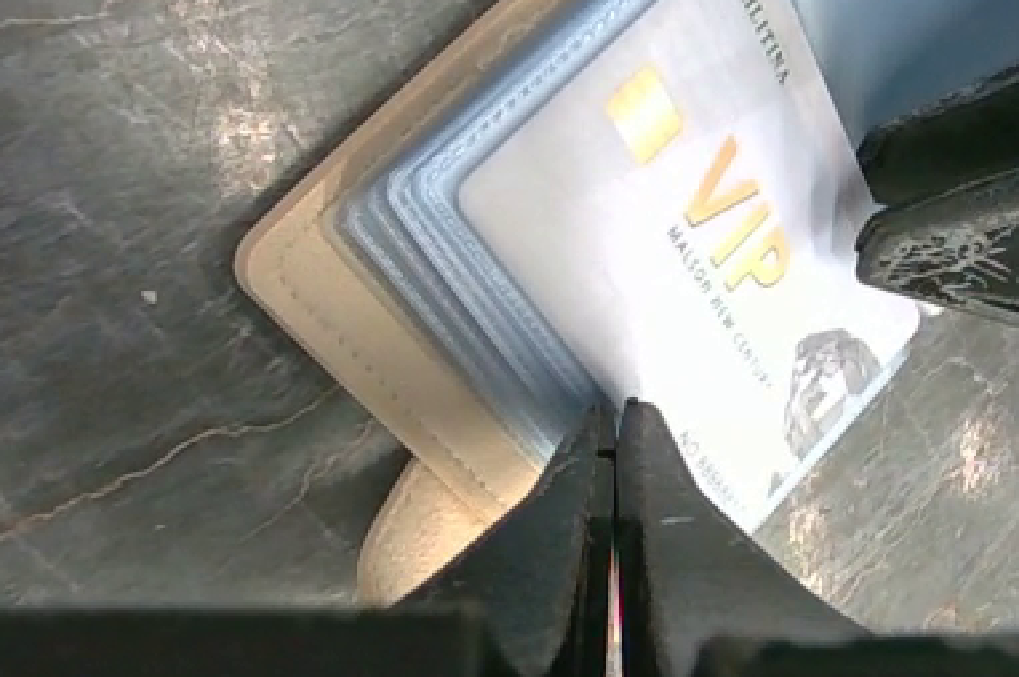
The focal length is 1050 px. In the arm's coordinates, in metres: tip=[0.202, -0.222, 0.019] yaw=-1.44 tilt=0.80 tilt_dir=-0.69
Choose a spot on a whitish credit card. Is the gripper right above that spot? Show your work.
Whitish credit card: pixel (676, 209)
Going straight down, the gripper lands at: (561, 402)
Error right in the picture ≈ 0.011 m
Error up in the picture ≈ 0.032 m
Picture right, in the arm's axes = (cos(yaw), sin(yaw)) = (cos(-1.44), sin(-1.44)) = (0.130, -0.991)
Picture up, in the arm's axes = (-sin(yaw), cos(yaw)) = (0.991, 0.130)
Move = error right * picture right + error up * picture up = 0.011 * (0.130, -0.991) + 0.032 * (0.991, 0.130) = (0.033, -0.007) m
New position = tip + move = (0.202, -0.222) + (0.033, -0.007) = (0.235, -0.229) m
Distance to move = sqrt(0.033^2 + (-0.007)^2) = 0.034 m
Lined up (within 0.02 m)? 0.034 >= 0.02, so no
